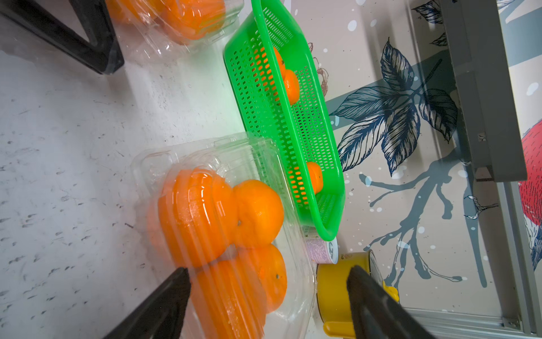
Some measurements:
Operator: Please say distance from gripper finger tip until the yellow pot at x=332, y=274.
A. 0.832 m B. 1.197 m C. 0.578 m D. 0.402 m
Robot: D
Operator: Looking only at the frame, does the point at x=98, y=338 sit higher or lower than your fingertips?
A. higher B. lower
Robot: B
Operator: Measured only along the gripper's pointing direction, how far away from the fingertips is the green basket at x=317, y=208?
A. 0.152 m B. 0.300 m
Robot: A
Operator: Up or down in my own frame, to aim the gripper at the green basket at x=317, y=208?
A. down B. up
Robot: A
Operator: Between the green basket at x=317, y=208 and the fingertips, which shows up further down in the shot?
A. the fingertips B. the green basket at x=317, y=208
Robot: A
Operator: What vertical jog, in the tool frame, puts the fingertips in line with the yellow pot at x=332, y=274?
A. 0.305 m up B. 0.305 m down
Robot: B
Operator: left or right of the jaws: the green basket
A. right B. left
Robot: A
